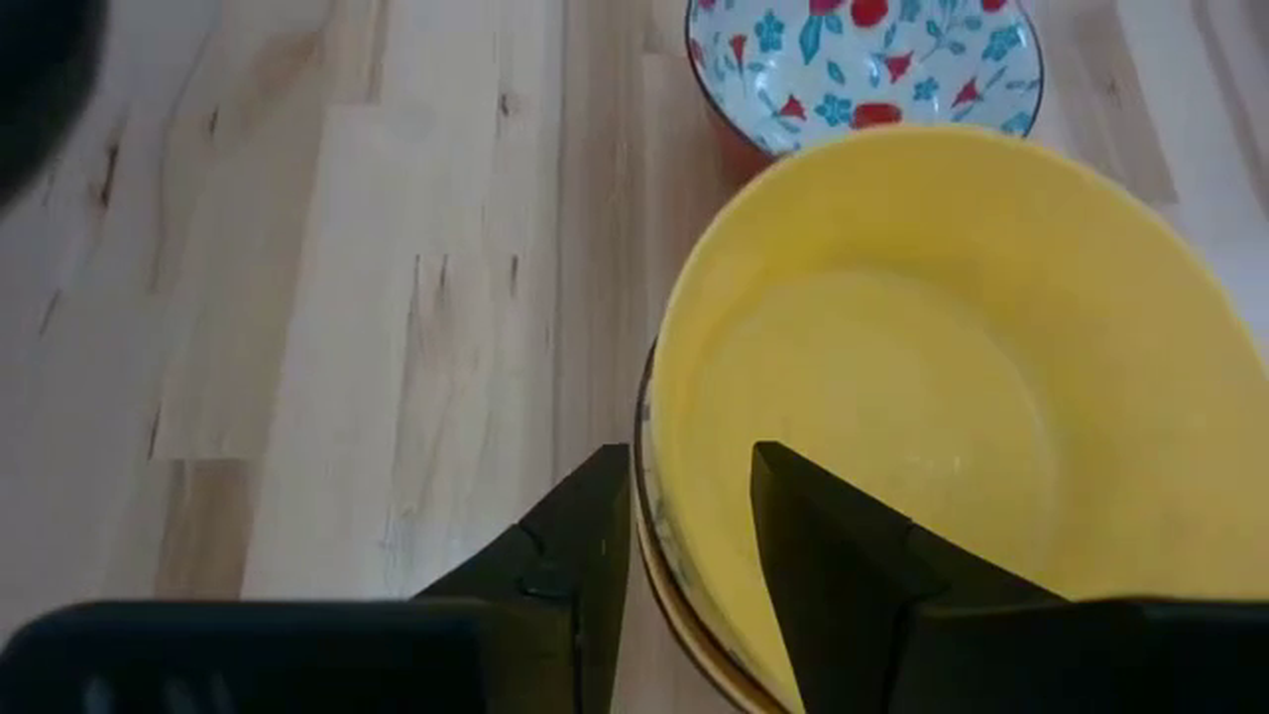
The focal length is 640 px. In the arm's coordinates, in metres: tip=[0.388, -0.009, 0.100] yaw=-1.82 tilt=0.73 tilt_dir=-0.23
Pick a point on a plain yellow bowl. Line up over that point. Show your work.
Plain yellow bowl: pixel (913, 397)
Going straight down, the gripper lands at: (690, 503)
Error right in the picture ≈ 0.054 m
Error up in the picture ≈ 0.026 m
Picture right, in the arm's axes = (cos(yaw), sin(yaw)) = (cos(-1.82), sin(-1.82)) = (-0.247, -0.969)
Picture up, in the arm's axes = (-sin(yaw), cos(yaw)) = (0.969, -0.247)
Move = error right × picture right + error up × picture up = 0.054 × (-0.247, -0.969) + 0.026 × (0.969, -0.247) = (0.012, -0.059) m
New position = tip + move = (0.388, -0.009) + (0.012, -0.059) = (0.400, -0.068) m
Length of the move = √(0.012² + (-0.059)²) = 0.060 m
Lined up before moving (within 0.02 m)? 0.060 ≥ 0.02, so no
